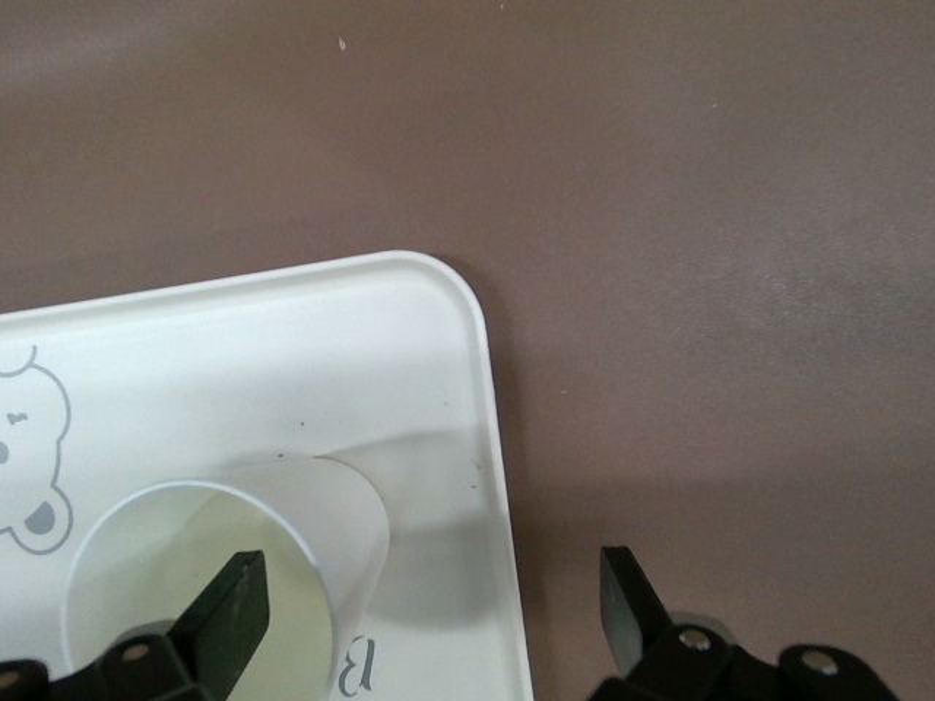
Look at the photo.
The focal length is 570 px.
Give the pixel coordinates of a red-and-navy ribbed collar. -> not in frame
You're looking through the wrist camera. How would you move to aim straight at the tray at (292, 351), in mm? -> 60 mm to the left; 53 mm up
